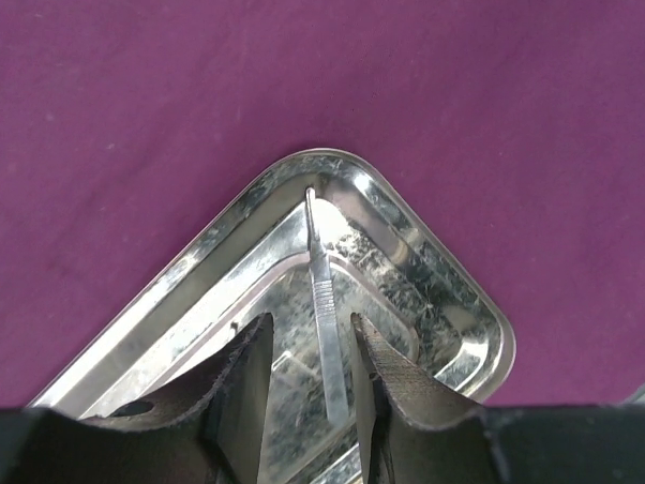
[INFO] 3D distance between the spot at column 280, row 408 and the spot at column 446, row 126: 15.5 cm
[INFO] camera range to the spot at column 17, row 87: 14.8 cm
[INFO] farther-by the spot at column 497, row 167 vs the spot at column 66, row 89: 3.4 cm
